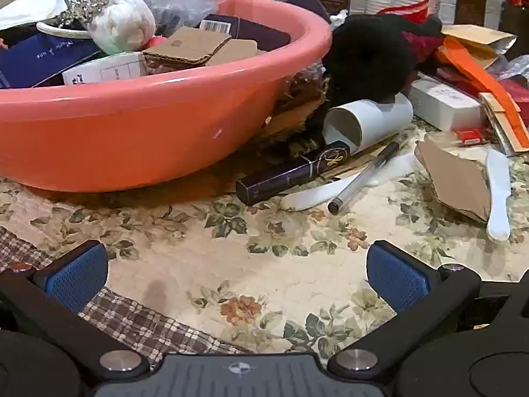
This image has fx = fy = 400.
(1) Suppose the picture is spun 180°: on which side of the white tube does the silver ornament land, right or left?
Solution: right
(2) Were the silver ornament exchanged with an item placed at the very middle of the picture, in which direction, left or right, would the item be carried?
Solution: left
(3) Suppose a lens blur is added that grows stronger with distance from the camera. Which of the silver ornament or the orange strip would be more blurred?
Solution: the orange strip
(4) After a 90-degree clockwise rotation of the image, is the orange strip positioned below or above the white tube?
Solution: below
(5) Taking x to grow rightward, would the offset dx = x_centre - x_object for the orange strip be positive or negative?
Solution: negative
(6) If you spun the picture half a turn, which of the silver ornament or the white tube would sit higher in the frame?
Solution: the white tube
